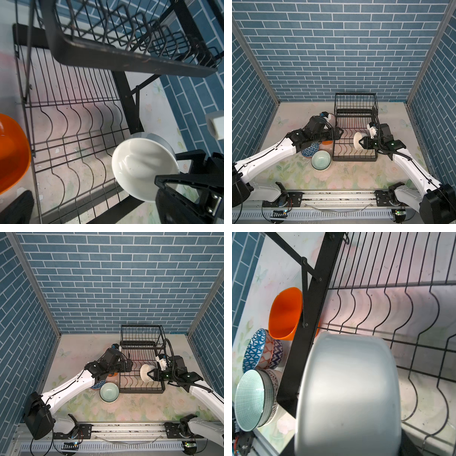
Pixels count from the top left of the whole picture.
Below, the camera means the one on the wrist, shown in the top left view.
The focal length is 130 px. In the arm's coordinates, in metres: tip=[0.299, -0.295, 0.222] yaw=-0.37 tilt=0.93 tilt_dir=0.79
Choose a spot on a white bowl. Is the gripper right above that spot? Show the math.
White bowl: pixel (142, 170)
Where the gripper would land: (47, 178)
Offset right in the picture ≈ 0.158 m
Offset up in the picture ≈ 0.013 m
Picture right, in the arm's axes = (cos(yaw), sin(yaw)) = (cos(-0.37), sin(-0.37)) = (0.932, -0.362)
Picture up, in the arm's axes = (-sin(yaw), cos(yaw)) = (0.362, 0.932)
Move = offset right * picture right + offset up * picture up = 0.158 * (0.932, -0.362) + 0.013 * (0.362, 0.932) = (0.152, -0.045) m
Target = tip + move = (0.299, -0.295) + (0.152, -0.045) = (0.451, -0.340) m
Length of the move = sqrt(0.152^2 + (-0.045)^2) = 0.159 m
Lined up (within 0.02 m)? 0.159 >= 0.02, so no
